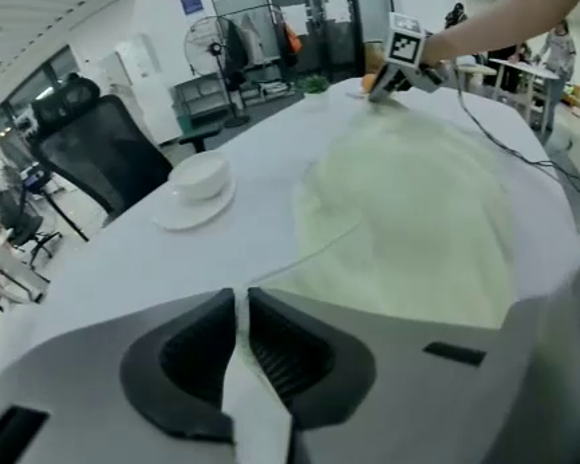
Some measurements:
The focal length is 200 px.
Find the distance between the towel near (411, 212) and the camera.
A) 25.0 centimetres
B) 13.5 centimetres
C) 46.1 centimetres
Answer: A) 25.0 centimetres
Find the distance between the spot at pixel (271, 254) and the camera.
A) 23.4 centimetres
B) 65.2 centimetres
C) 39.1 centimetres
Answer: A) 23.4 centimetres
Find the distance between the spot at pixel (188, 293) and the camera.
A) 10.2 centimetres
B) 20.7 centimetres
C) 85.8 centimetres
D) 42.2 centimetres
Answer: B) 20.7 centimetres
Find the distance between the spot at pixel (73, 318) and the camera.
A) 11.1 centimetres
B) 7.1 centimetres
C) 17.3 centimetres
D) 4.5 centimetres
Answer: C) 17.3 centimetres
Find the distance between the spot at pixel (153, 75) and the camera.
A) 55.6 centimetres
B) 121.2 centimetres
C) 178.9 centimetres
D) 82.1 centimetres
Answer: C) 178.9 centimetres
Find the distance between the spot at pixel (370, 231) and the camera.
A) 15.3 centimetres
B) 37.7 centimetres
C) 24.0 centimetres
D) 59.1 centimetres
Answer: C) 24.0 centimetres
